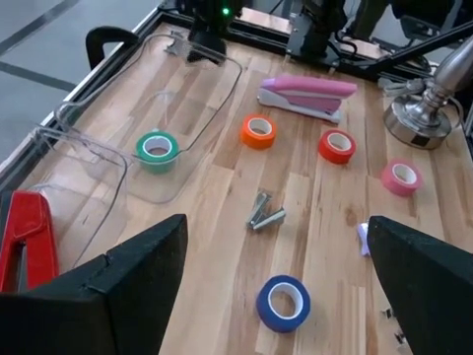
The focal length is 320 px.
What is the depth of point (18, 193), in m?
0.37
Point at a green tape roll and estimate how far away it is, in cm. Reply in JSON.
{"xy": [157, 144], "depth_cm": 49.0}
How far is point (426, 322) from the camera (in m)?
0.08
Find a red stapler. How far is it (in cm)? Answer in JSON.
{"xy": [26, 256], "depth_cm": 33.5}
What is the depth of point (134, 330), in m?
0.07
